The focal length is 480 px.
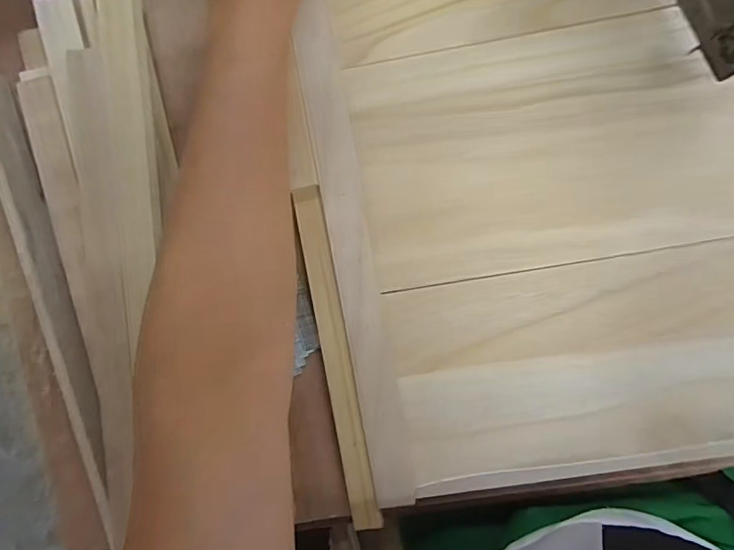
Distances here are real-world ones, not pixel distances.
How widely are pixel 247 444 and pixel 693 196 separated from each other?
0.30m

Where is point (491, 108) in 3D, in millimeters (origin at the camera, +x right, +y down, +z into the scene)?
(86, -111, 320)

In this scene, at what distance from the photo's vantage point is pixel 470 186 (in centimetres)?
32.4

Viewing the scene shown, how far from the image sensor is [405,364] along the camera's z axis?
1.090ft

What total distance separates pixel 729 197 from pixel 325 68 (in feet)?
0.91

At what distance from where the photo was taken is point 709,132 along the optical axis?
0.943 ft

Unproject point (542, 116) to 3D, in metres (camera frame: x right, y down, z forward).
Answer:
(0.118, -0.104, 0.311)

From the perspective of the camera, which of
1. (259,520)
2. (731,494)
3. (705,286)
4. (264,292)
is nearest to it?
(259,520)

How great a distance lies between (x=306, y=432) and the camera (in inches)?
14.02

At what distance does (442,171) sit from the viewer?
0.33 m

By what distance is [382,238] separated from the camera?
1.078ft

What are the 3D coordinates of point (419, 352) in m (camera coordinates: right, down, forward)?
(0.039, 0.055, 0.332)

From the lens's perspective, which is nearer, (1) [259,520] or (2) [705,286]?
(1) [259,520]

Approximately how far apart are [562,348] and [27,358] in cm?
39.2

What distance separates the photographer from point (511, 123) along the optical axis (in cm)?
31.7

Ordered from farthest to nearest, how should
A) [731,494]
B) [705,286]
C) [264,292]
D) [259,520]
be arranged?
[731,494] → [705,286] → [264,292] → [259,520]

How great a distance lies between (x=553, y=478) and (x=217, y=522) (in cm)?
23.8

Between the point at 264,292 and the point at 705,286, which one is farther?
the point at 705,286

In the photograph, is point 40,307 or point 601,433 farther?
point 40,307

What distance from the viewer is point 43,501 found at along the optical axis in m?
0.40

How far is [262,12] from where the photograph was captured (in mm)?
283

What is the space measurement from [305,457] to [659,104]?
343mm

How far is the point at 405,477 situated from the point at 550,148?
249 millimetres
